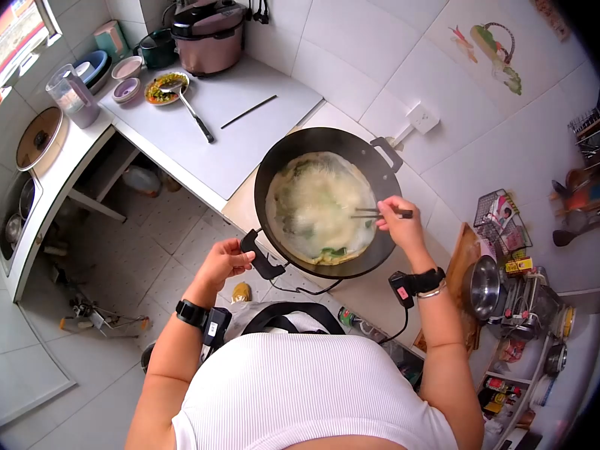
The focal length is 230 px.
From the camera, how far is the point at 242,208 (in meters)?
0.63

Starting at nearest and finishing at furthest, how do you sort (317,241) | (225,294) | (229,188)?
(317,241), (229,188), (225,294)

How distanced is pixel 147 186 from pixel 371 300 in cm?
125.2

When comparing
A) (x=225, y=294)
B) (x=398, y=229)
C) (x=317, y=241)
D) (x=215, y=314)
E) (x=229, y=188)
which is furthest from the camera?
(x=225, y=294)

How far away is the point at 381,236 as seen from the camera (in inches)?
22.35

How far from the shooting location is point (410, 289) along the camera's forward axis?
36.1cm

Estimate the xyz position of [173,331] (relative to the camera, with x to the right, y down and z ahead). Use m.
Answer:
(-0.202, 0.172, 0.302)

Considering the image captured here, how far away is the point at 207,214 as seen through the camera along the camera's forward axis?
1.27 m

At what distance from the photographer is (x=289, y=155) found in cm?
60.6

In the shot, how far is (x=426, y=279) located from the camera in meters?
0.35

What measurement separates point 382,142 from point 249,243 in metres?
0.42

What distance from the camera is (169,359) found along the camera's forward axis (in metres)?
0.27

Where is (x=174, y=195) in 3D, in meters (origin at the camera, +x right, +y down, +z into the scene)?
(-0.768, -0.190, 1.257)

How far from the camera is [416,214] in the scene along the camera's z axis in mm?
376

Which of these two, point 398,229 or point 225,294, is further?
point 225,294

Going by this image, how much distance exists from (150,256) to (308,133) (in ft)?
3.71

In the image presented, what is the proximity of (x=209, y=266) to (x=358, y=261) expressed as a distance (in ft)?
1.16

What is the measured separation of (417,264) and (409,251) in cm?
2.8

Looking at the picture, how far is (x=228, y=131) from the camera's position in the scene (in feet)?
2.24

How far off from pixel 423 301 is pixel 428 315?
1.11 inches

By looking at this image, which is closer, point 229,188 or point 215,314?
point 215,314

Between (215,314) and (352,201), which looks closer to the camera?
(215,314)

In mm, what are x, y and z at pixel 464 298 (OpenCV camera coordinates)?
(637, 273, 685)
